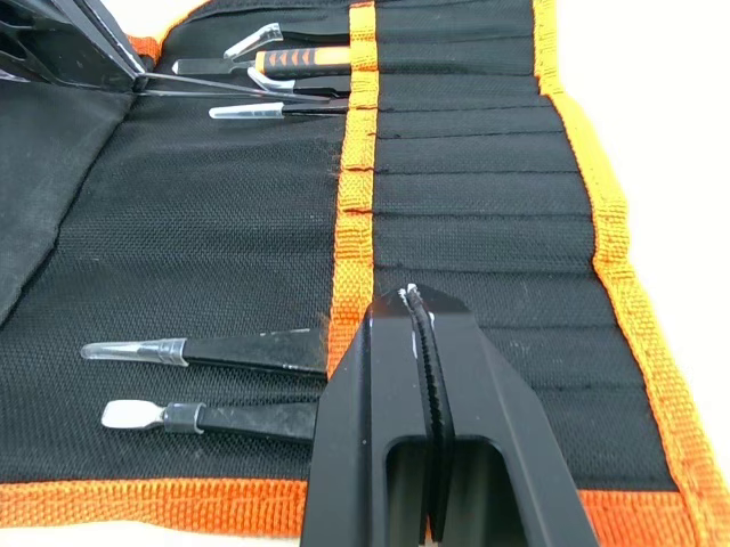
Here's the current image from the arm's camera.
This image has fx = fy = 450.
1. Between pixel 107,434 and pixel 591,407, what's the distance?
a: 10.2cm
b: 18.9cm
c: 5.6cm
a
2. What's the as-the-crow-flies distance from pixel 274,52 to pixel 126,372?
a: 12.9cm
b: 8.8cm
a
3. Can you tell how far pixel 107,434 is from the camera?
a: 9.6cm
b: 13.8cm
a
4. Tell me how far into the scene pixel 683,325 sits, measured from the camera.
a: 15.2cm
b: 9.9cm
b
